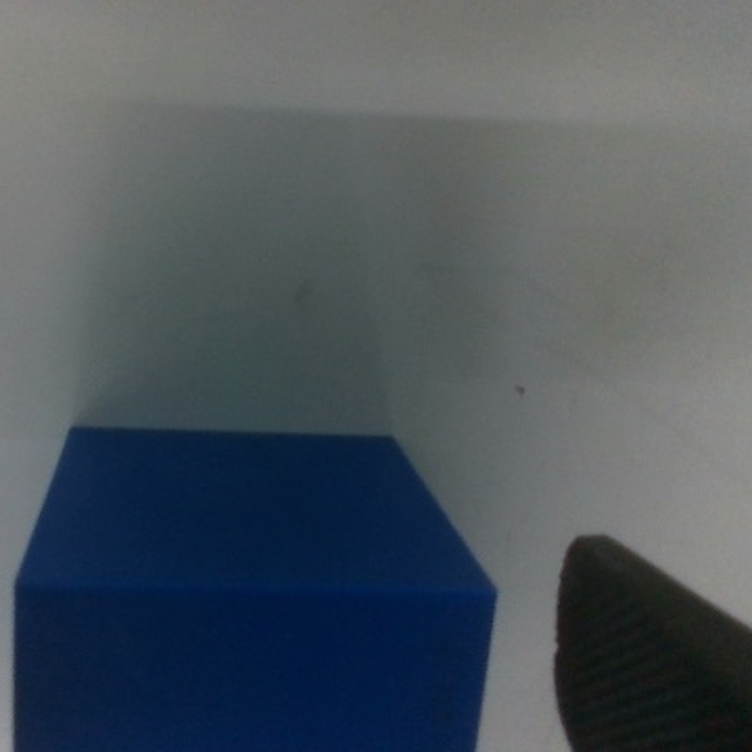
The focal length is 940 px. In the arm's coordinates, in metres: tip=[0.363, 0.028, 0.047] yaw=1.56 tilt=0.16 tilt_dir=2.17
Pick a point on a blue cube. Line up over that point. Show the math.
Blue cube: at (249, 596)
Going straight down, the gripper lands at: (268, 622)
Gap right in the picture ≈ -0.004 m
Gap up in the picture ≈ 0.010 m
Picture right, in the arm's axes = (cos(yaw), sin(yaw)) = (cos(1.56), sin(1.56)) = (0.011, 1.000)
Picture up, in the arm's axes = (-sin(yaw), cos(yaw)) = (-1.000, 0.011)
Move = gap right · picture right + gap up · picture up = -0.004 · (0.011, 1.000) + 0.010 · (-1.000, 0.011) = (-0.010, -0.004) m
Goal = tip + move = (0.363, 0.028) + (-0.010, -0.004) = (0.353, 0.024) m
Distance to move = √((-0.010)² + (-0.004)²) = 0.011 m
Lined up already (within 0.02 m)? 0.011 < 0.02, so yes
